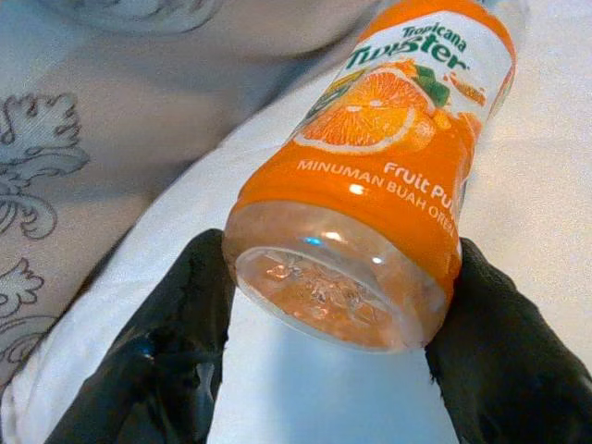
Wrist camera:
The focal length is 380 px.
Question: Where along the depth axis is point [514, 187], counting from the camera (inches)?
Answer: 6.0 inches.

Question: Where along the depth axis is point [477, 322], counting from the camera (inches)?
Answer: 2.7 inches.

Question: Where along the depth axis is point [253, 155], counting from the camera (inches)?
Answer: 8.3 inches.

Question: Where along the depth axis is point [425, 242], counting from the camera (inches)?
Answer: 2.8 inches.

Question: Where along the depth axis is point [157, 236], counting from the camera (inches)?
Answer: 8.2 inches.

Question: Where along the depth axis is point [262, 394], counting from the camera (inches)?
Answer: 5.9 inches.

